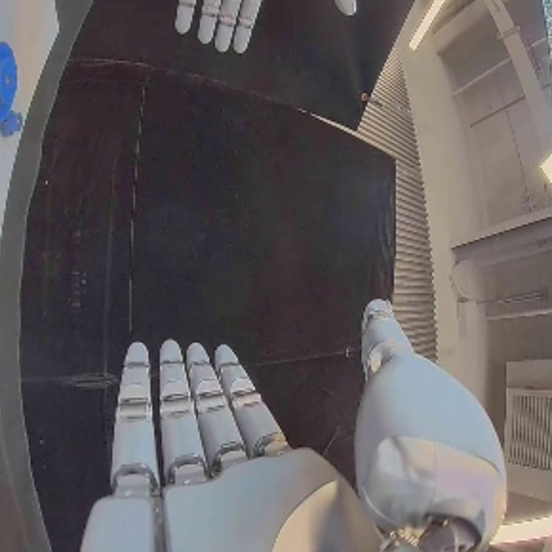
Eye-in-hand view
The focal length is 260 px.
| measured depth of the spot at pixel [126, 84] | 70.8 cm |
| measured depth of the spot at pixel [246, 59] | 82.0 cm |
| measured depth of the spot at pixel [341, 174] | 105.4 cm |
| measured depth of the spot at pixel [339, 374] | 97.9 cm |
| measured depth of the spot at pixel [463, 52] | 181.6 cm |
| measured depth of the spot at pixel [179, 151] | 78.1 cm |
